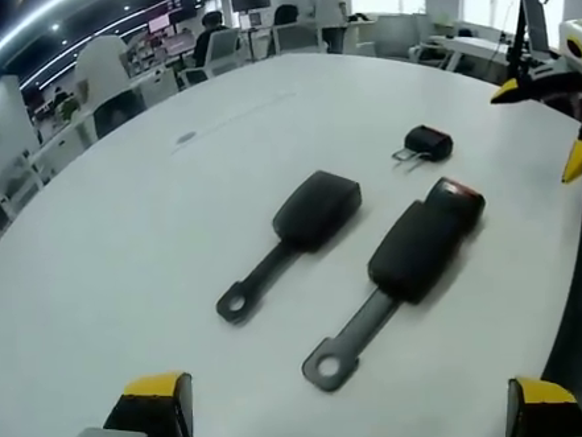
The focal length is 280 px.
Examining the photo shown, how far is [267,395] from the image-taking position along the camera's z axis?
0.15 m

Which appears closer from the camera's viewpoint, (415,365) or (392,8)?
(415,365)

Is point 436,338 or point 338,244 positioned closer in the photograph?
point 436,338

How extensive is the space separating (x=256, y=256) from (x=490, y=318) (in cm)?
19.7

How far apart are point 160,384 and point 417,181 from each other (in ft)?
0.95

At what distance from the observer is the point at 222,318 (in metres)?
0.20

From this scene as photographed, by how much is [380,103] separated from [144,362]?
1.639ft

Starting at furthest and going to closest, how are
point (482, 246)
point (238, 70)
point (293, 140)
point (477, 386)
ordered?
point (238, 70), point (293, 140), point (482, 246), point (477, 386)

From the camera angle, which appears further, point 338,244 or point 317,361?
point 338,244

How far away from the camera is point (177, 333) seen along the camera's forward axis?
0.20 m

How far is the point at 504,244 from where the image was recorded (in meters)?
0.20

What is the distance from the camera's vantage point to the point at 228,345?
0.606ft

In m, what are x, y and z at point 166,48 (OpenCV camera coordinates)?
(-1.804, -2.307, 3.042)

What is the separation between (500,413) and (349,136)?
1.178ft

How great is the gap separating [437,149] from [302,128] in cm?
20.1

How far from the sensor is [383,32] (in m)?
2.60

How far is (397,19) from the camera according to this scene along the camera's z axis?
7.962ft

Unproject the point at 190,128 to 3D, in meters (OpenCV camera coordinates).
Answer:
(-0.207, -0.180, 0.521)

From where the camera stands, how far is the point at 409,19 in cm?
240.4

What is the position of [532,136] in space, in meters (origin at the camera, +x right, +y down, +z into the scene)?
(0.395, -0.155, 0.328)

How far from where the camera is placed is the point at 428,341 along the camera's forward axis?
0.16 meters

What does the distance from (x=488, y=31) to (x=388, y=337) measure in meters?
4.45

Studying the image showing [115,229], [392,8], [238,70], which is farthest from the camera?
[392,8]
